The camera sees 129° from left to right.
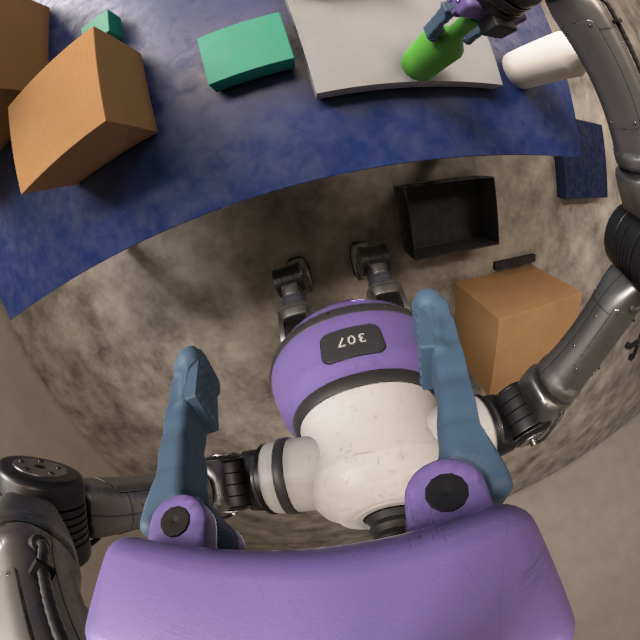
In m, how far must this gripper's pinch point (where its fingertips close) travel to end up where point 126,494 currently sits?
0.270

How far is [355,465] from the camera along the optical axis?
327mm

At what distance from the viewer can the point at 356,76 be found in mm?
371

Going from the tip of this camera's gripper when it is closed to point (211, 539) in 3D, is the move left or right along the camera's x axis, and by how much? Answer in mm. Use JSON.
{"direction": "left", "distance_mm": 20}

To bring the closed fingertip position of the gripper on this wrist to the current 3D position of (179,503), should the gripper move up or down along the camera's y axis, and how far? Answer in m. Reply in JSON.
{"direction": "down", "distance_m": 0.037}

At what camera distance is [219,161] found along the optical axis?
1.538ft

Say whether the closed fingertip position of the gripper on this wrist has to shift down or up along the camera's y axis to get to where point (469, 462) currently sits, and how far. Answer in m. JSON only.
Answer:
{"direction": "down", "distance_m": 0.022}

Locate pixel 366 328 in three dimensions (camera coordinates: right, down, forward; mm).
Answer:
(86, 16, 521)

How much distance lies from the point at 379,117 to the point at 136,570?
618 mm

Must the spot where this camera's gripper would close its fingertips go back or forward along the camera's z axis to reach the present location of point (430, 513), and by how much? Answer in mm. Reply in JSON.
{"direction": "back", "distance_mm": 92}

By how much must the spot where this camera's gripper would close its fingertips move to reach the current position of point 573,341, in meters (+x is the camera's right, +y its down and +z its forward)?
(0.339, 0.017, 0.132)

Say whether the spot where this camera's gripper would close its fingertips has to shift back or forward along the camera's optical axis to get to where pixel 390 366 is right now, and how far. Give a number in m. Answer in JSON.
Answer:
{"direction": "forward", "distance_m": 0.318}

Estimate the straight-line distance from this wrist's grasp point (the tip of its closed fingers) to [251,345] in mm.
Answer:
1592

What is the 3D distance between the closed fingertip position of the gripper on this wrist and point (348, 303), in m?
0.501

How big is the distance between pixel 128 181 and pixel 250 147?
283mm

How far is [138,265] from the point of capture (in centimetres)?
139.5

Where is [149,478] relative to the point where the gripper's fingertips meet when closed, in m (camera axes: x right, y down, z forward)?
(-0.203, 0.183, 0.130)

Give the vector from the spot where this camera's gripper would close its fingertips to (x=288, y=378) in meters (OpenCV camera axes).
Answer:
(-0.054, 0.101, 0.396)

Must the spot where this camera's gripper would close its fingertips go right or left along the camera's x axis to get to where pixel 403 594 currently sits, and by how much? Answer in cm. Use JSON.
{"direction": "right", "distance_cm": 1.7}

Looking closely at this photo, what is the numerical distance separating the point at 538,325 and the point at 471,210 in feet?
2.328
